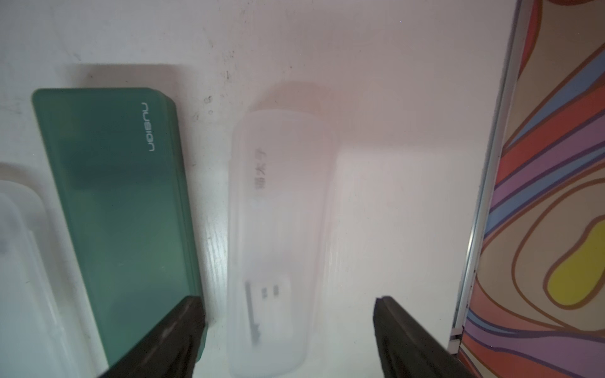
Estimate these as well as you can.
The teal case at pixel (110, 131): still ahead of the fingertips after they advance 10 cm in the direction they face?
no
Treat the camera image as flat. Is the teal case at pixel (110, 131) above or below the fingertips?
above
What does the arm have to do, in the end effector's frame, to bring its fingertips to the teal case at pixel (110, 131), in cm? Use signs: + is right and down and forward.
(-11.2, -5.9, 6.6)
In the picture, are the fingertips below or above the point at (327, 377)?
above
